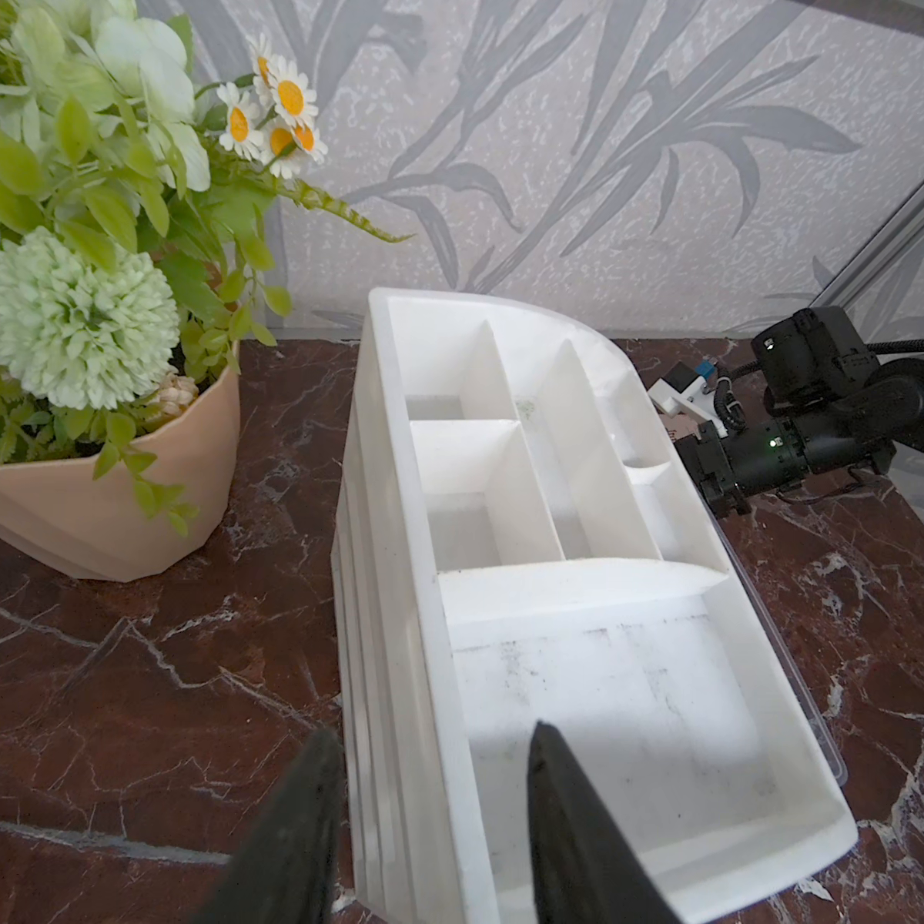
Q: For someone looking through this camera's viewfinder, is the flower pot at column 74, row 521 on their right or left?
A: left
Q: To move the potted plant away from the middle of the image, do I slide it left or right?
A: left
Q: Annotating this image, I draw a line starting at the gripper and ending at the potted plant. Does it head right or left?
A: left
